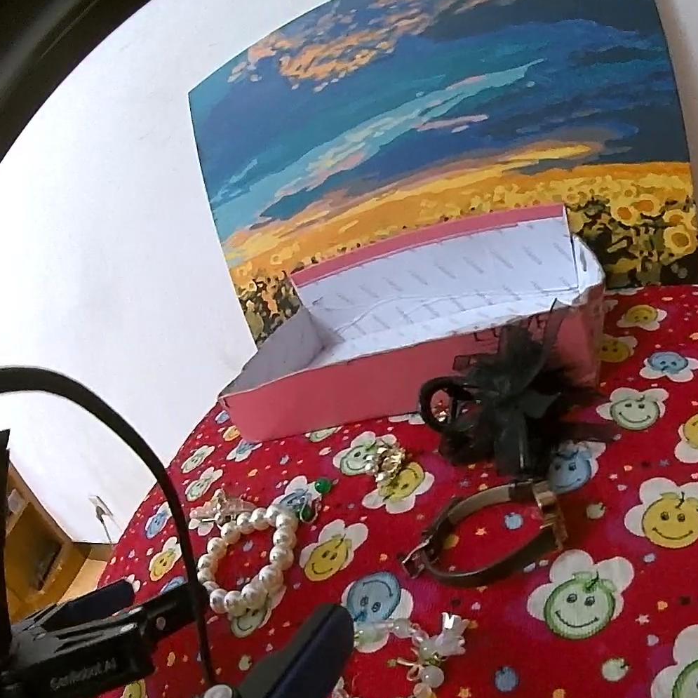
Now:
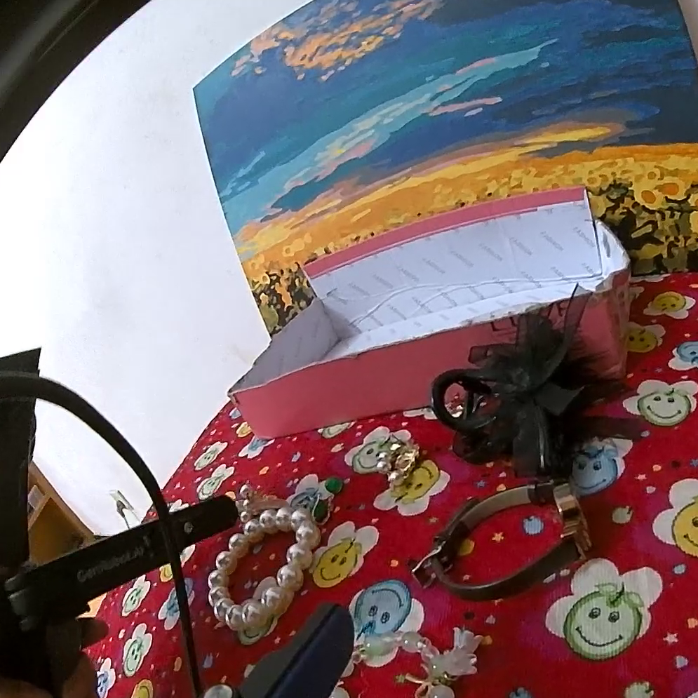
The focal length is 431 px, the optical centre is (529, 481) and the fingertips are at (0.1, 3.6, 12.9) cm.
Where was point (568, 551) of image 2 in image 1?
[546, 542]
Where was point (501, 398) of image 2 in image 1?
[483, 403]
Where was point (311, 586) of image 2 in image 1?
[304, 580]
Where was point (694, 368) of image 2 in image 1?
[663, 377]
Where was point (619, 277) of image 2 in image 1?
[595, 291]
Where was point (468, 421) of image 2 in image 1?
[453, 425]
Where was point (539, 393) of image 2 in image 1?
[520, 398]
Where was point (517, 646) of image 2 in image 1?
[501, 629]
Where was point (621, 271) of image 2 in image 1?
[596, 285]
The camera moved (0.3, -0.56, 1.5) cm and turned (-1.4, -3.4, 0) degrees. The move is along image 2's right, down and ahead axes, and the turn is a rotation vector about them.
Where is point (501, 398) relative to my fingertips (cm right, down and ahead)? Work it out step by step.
Same point in image 1: (483, 403)
Lens distortion: small
Corrected for the turn = (483, 403) rotated by (1.4, 3.4, 0) degrees = (509, 392)
Parallax in x = 509 - 501 = 8 px, too small to triangulate
Depth by eye: about 18.8 cm
Right of the camera = (x - centre x) * depth / focal length = (501 - 529) * 18.8 / 431 = -1.2 cm
Down from the camera = (y - centre y) * depth / focal length = (398 - 481) * 18.8 / 431 = -3.6 cm
Offset = (right, down, depth) - fingertips = (-1.2, -3.6, 18.8) - (0.1, 3.6, 12.9) = (-1.3, -7.2, 5.9) cm
Would closing now pinch that exact spot? no
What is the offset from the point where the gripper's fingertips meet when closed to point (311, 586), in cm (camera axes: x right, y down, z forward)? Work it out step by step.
Same point in image 1: (304, 580)
Lens distortion: too large to triangulate
Depth by eye: about 18.0 cm
Right of the camera: about -10.2 cm
Down from the camera: about 4.9 cm
Offset = (right, down, depth) - fingertips = (-10.2, 4.9, 18.0) - (0.1, 3.6, 12.9) = (-10.3, 1.3, 5.1) cm
Would closing now pinch that exact spot? no
